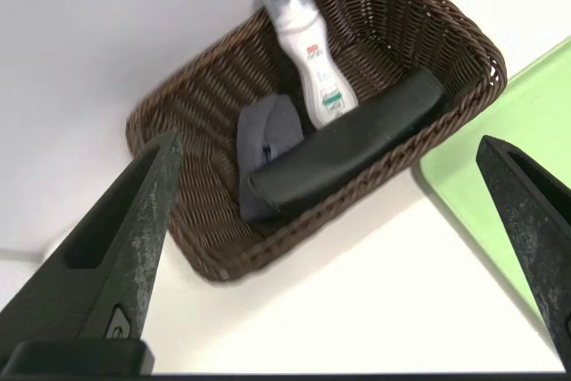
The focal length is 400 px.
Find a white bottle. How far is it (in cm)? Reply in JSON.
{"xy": [314, 60], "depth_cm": 35.8}
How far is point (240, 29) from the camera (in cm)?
38.0
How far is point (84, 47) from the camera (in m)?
0.32
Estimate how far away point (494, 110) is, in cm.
39.1
